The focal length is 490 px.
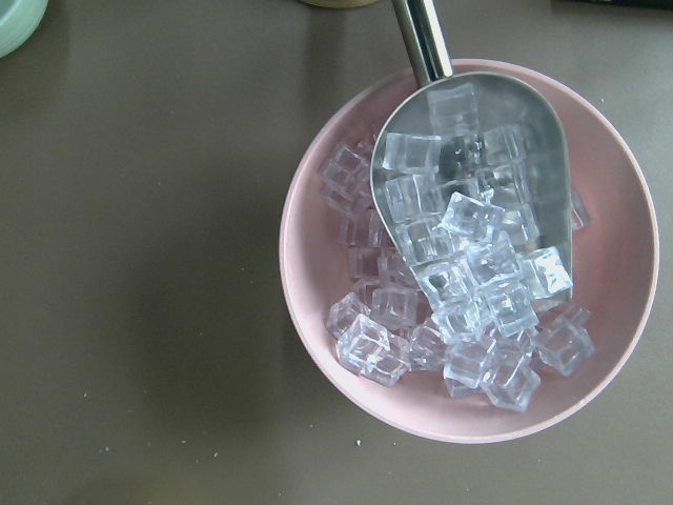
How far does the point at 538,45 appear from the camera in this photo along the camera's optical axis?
35.5cm

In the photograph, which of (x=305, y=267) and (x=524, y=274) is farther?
(x=305, y=267)

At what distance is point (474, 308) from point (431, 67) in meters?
0.125

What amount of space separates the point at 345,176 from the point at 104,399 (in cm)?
22.5

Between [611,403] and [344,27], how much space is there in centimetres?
33.2

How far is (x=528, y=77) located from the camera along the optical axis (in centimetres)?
25.1

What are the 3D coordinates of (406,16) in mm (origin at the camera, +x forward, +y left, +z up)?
(227, -33, 110)

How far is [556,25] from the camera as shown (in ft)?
1.170

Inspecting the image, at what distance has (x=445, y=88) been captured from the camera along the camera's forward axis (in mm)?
240

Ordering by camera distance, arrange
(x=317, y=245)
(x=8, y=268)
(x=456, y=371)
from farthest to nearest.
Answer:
(x=8, y=268), (x=317, y=245), (x=456, y=371)

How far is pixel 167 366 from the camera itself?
13.17 inches

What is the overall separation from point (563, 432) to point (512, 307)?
15.0 centimetres

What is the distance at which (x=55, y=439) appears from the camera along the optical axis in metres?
0.329

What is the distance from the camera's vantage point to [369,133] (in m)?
0.280

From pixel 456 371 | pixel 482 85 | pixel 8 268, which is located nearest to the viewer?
pixel 482 85

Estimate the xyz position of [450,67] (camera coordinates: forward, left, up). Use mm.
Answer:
(233, -55, 88)

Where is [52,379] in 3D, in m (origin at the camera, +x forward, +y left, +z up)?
(0.330, 0.194, -0.088)

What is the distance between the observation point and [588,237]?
11.75 inches

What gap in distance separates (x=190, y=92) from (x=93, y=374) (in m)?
0.207

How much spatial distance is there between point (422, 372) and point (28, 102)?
32.4 cm

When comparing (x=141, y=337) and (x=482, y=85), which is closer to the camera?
(x=482, y=85)

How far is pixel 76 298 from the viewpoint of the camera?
333 millimetres

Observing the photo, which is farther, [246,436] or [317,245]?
[246,436]
